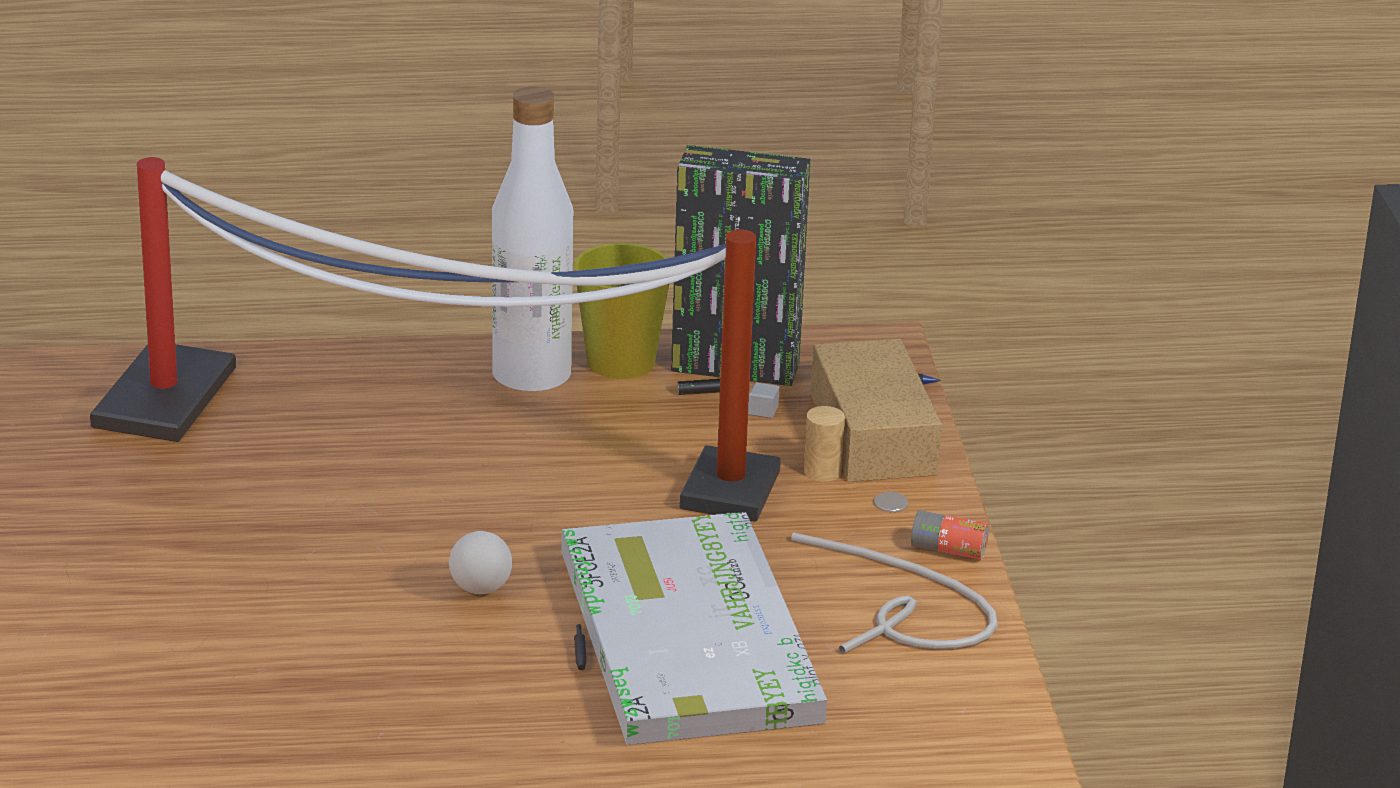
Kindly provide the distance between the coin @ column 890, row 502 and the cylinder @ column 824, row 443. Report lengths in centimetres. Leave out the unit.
6
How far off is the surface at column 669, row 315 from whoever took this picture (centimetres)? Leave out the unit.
383
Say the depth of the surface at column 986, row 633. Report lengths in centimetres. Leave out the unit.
221
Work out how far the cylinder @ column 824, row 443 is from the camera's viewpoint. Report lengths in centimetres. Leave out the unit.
236
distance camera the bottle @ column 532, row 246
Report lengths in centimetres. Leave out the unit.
242
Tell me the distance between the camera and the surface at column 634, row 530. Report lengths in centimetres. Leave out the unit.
228
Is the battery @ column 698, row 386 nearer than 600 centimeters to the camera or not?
Yes.
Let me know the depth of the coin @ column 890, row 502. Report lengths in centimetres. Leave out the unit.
235
